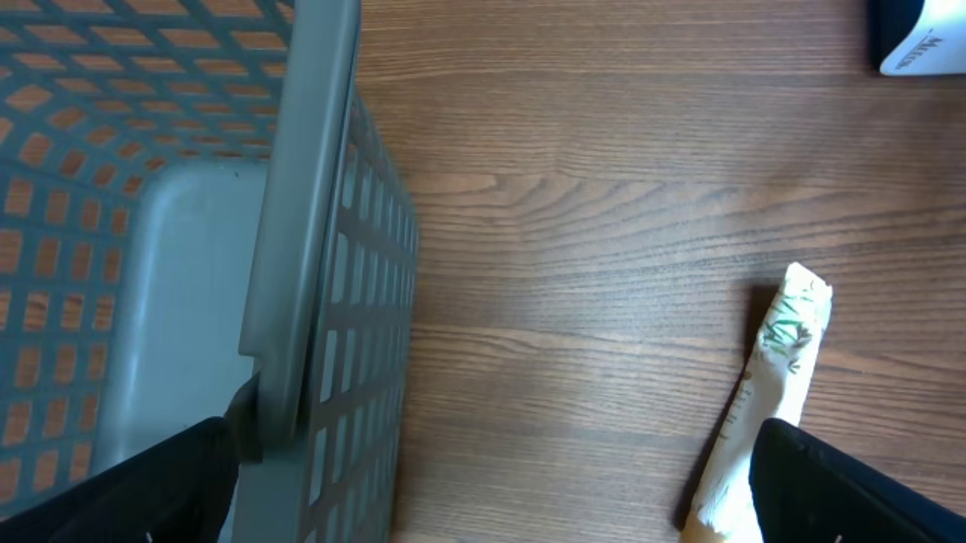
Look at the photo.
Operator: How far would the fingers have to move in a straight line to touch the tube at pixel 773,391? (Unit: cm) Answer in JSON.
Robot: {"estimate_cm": 31.6}
